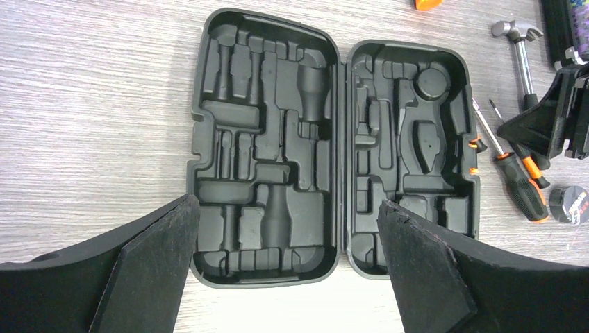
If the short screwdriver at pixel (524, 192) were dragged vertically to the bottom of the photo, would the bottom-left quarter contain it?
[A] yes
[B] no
B
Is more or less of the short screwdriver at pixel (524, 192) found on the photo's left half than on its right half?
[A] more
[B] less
B
